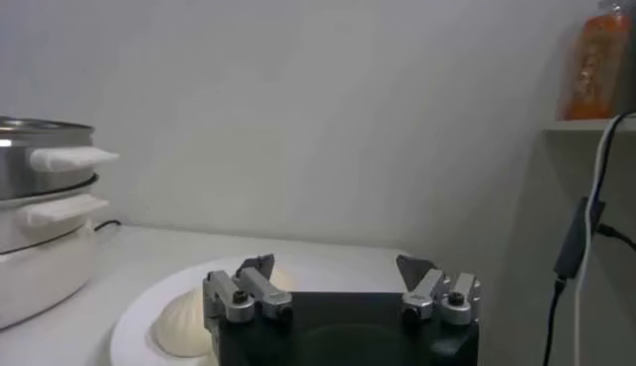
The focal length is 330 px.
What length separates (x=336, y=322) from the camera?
0.14 metres

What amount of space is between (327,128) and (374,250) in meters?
0.27

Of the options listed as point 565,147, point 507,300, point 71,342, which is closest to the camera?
point 71,342

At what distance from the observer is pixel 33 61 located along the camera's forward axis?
2.166 feet

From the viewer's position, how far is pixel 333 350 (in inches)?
4.97

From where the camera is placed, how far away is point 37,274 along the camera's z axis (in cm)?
36.7

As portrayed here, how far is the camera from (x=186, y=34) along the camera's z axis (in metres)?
0.64

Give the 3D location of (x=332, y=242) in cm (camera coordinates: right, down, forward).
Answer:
(2.3, 12.2, 69.1)

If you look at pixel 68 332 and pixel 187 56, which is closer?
pixel 68 332

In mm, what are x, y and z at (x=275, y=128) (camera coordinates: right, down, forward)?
(-92, -111, 653)

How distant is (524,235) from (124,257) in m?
0.76

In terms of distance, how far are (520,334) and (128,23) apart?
103.7cm

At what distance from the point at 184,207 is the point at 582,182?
808 millimetres

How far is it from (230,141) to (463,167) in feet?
1.54

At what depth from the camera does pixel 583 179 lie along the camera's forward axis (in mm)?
630

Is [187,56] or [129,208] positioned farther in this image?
[129,208]

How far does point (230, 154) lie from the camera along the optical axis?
0.67 m

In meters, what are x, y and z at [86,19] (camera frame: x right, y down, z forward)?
(-0.468, -0.328, 0.642)

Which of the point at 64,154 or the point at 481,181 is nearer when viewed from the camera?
the point at 64,154

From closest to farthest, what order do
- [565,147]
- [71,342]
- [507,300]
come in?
[71,342], [565,147], [507,300]

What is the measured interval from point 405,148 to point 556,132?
0.29 metres

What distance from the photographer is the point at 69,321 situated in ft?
1.27

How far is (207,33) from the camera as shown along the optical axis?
0.63m
